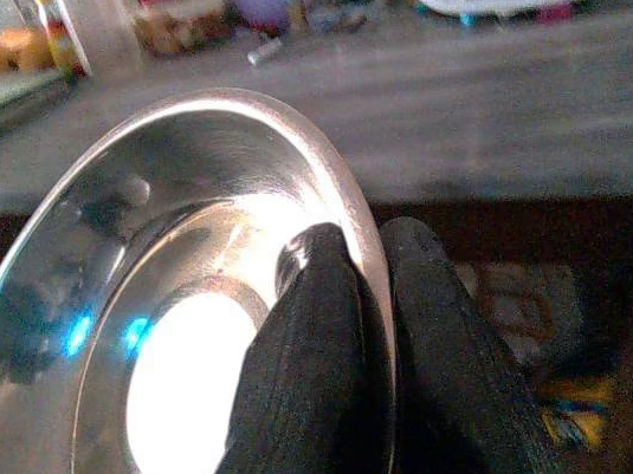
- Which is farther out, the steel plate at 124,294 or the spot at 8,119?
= spot at 8,119
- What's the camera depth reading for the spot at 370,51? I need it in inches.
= 20.5
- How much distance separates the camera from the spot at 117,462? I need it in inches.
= 6.1
